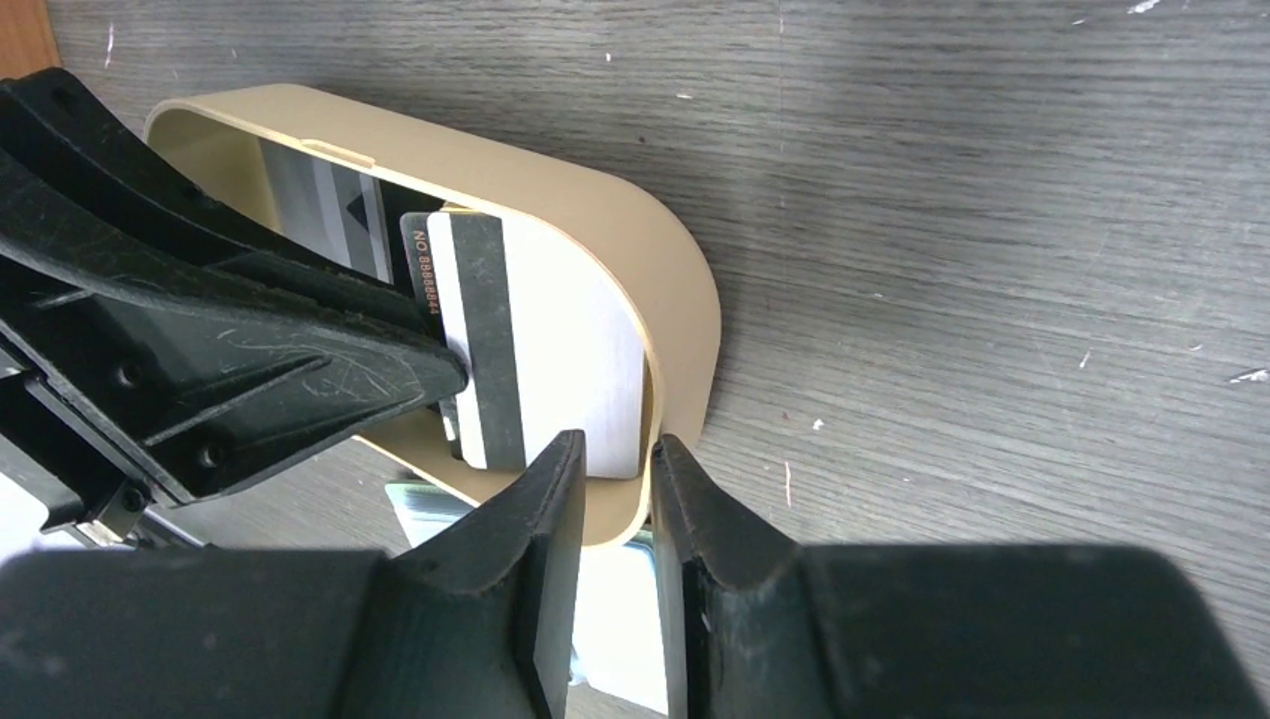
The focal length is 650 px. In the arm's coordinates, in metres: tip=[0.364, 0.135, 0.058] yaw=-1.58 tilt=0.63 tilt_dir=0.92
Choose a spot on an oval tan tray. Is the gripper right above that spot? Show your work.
Oval tan tray: at (575, 198)
Going straight down, the gripper lands at: (699, 361)
Offset right in the picture ≈ -0.018 m
Offset up in the picture ≈ 0.051 m
Picture right, in the arm's axes = (cos(yaw), sin(yaw)) = (cos(-1.58), sin(-1.58)) = (-0.009, -1.000)
Picture up, in the arm's axes = (-sin(yaw), cos(yaw)) = (1.000, -0.009)
Move = offset right * picture right + offset up * picture up = -0.018 * (-0.009, -1.000) + 0.051 * (1.000, -0.009) = (0.051, 0.018) m
Target = tip + move = (0.364, 0.135) + (0.051, 0.018) = (0.415, 0.153) m
Length of the move = sqrt(0.051^2 + 0.018^2) = 0.054 m
Lined up (within 0.02 m)? 0.054 >= 0.02, so no
